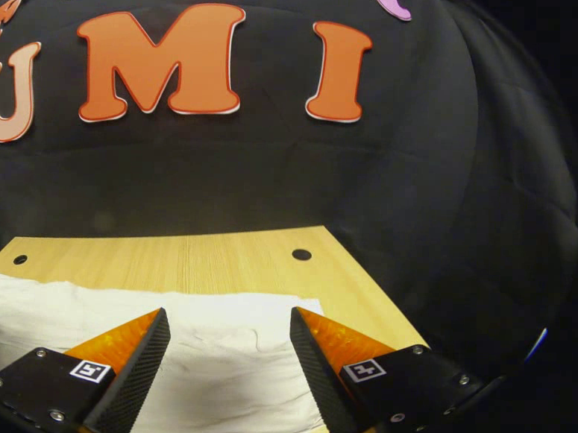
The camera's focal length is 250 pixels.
Query: Estimate the camera's range to the spot at (411, 167). Report lengths in millimeters. Tell me briefly.
Result: It's about 686 millimeters away.
Query: Estimate the camera's range to the spot at (135, 266). Report lengths in millimeters. Tell me briefly.
Result: It's about 490 millimeters away.
Query: Estimate the camera's range to the spot at (310, 137). Report lengths in millimeters. Tell me briefly.
Result: It's about 621 millimeters away.
